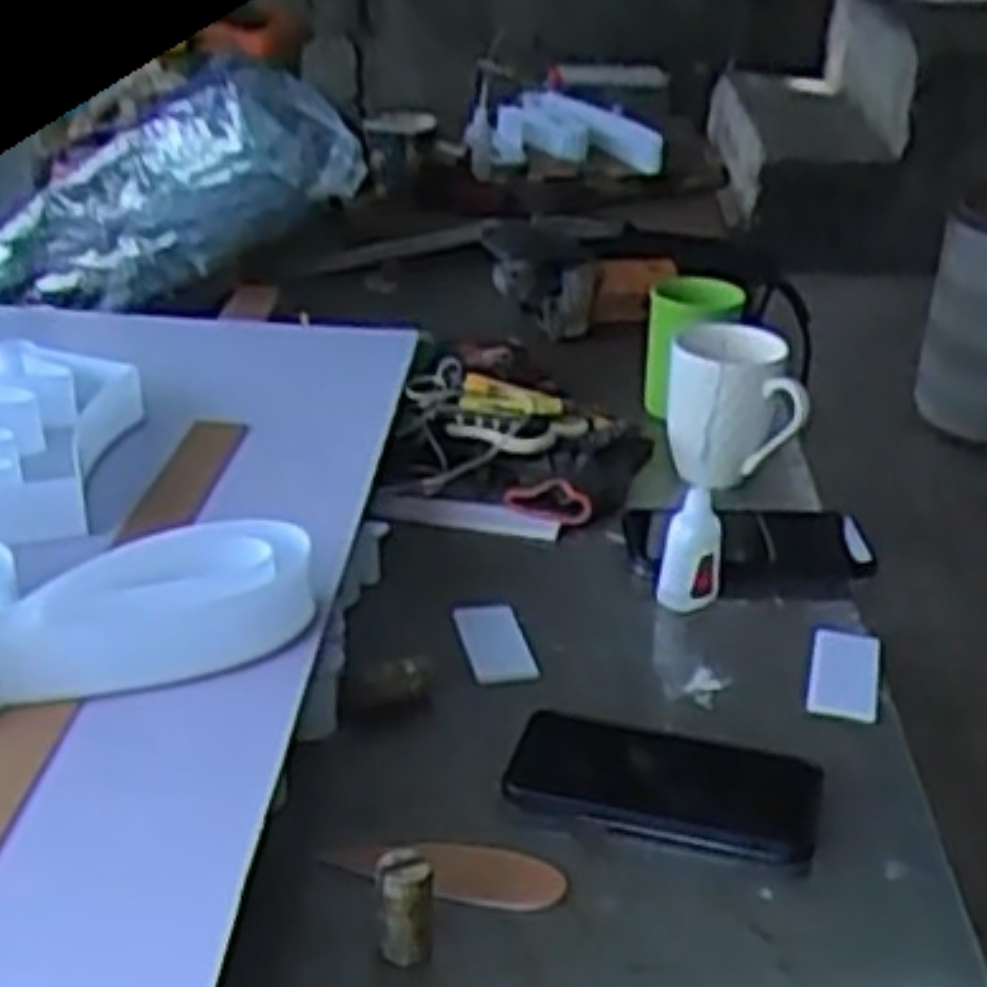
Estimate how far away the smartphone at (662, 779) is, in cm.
77.5
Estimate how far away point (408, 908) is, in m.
0.651
